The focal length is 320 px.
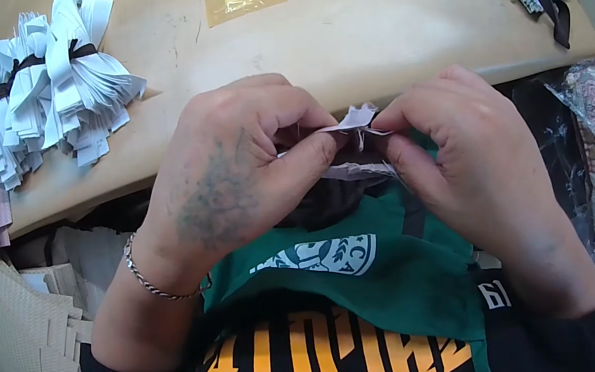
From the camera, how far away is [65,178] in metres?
0.357

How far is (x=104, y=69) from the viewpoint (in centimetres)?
33.0

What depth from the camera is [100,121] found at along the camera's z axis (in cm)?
34.7

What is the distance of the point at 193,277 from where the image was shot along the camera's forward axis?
14.2cm

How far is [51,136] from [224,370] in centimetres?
33.2

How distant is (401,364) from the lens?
0.167 meters

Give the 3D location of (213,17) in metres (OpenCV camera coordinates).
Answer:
(-0.103, -0.212, 0.344)

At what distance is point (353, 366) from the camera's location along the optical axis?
181 mm

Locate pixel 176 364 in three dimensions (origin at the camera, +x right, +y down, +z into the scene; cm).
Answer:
(-8.7, 13.0, 19.0)

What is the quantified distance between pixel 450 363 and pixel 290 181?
0.470ft

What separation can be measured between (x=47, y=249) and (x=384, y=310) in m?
0.635

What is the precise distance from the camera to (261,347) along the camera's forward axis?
0.196m

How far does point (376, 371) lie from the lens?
173 mm

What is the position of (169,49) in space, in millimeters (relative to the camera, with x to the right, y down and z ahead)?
(-162, -174, 350)

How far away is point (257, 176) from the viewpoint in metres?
0.130
